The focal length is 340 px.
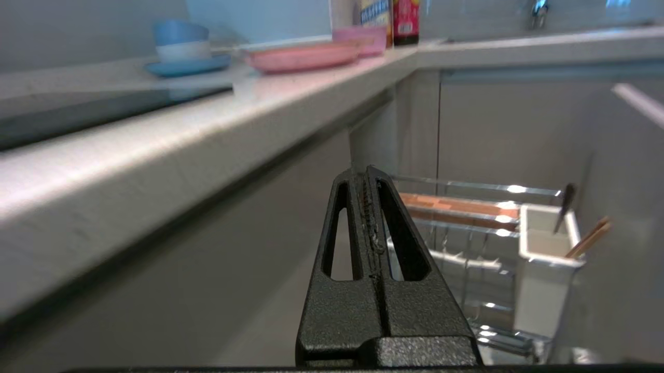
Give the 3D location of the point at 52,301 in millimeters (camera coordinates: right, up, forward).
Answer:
(-155, -61, 186)

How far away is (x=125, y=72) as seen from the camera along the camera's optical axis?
0.725 m

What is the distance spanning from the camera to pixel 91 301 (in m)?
0.205

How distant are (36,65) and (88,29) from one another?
5.05 inches

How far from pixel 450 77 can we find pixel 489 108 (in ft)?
0.361

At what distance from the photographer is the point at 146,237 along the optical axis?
22.9cm

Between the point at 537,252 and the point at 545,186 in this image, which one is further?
the point at 545,186

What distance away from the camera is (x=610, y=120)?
56.9 centimetres

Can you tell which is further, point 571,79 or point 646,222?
point 571,79

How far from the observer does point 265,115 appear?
29.3cm

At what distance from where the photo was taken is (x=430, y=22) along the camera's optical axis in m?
1.219

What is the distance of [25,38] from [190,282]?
2.126 ft

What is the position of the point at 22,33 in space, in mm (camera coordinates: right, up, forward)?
(-550, 281, 597)

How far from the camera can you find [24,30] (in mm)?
598

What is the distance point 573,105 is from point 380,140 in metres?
0.394

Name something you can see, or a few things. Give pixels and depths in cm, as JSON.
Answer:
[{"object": "caddy", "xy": [544, 248], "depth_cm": 53.4}]

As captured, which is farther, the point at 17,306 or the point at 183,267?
the point at 183,267

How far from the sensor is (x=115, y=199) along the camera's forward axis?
0.193 m
